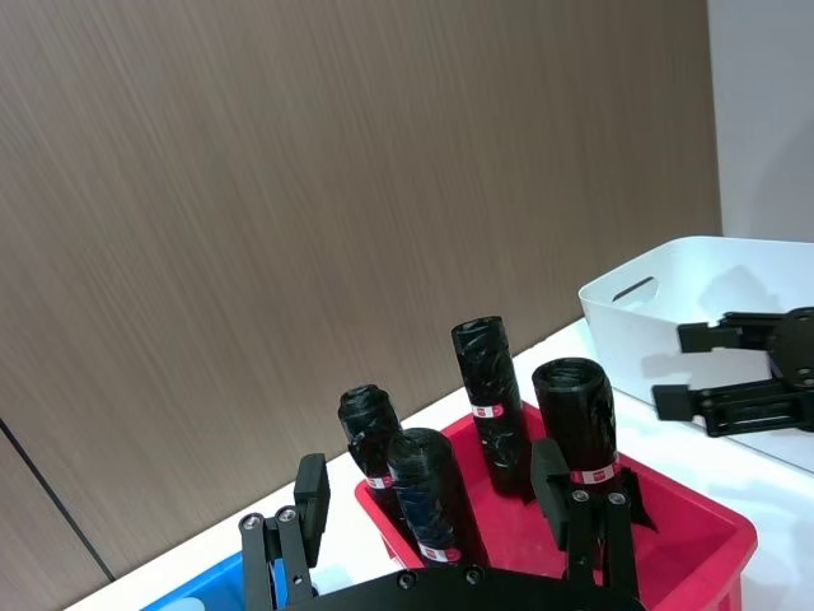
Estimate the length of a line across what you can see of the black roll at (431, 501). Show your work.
Actual size ≈ 3.9 cm
Opposite edges: (403, 511), (465, 491)
Size in pixels = √((465 - 403)² + (511 - 491)²) = 65 px
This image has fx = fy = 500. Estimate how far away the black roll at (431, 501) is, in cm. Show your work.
Depth = focal length · actual size / size in pixels = 500 · 3.9 / 65 = 30.0 cm
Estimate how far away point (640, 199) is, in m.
0.767
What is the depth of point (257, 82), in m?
0.490
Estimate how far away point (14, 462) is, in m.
0.453
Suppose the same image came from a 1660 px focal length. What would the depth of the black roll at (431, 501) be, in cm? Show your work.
Depth = focal length · actual size / size in pixels = 1660 · 3.9 / 65 = 99.6 cm
